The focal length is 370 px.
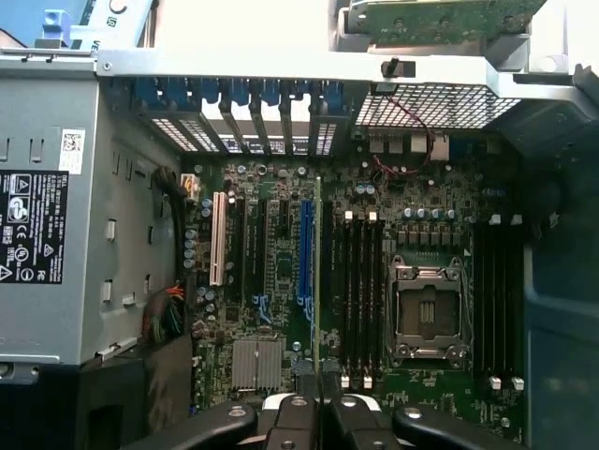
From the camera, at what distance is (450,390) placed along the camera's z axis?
34.1 centimetres

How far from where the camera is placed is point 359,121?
0.315m

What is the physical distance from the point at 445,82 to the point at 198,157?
0.235 meters

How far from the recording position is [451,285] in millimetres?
340

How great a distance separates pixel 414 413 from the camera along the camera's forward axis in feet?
0.287

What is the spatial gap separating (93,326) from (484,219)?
33.2 cm

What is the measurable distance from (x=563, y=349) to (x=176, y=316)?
1.047ft

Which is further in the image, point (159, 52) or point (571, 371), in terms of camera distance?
point (571, 371)

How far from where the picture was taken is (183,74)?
0.209 m

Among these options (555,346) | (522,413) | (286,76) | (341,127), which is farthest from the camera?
(522,413)

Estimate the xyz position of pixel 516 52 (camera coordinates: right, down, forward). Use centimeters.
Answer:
(22.6, -18.3, 37.9)

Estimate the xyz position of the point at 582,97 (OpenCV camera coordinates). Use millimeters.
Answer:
(174, -80, 223)

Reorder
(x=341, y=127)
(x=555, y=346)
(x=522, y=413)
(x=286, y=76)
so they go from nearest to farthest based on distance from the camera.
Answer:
(x=286, y=76) → (x=341, y=127) → (x=555, y=346) → (x=522, y=413)

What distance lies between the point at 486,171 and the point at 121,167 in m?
0.321

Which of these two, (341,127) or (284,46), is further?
(284,46)

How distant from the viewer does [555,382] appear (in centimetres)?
30.1

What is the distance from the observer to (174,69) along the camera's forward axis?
20.9 centimetres

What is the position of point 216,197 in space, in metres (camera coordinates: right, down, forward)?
(-0.076, -0.030, 0.342)

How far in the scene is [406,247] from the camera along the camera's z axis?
35.1 cm

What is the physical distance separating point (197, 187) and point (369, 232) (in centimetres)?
16.6

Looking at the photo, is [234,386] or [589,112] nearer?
[589,112]

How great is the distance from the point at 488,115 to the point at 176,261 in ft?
0.986

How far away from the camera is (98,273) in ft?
0.722
